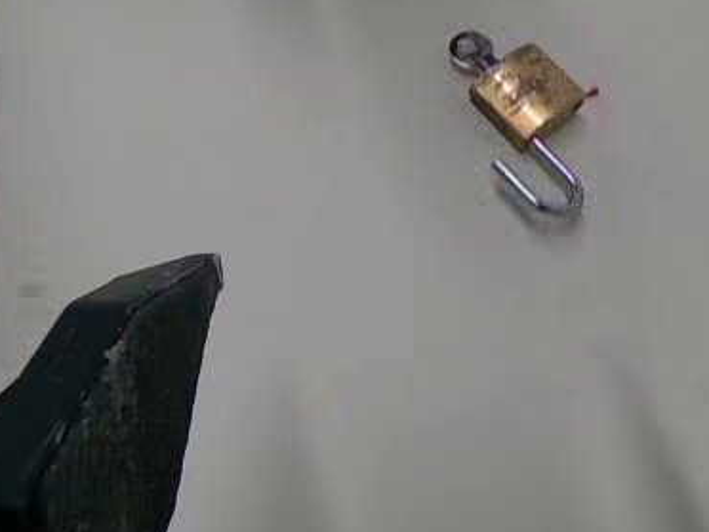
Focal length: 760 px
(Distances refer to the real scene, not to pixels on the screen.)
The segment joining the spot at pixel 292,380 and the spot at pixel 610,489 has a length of 77 mm.
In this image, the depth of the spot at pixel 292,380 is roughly 178 mm.
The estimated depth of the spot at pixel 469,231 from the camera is 195 mm.
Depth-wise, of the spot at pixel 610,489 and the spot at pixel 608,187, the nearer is the spot at pixel 610,489.
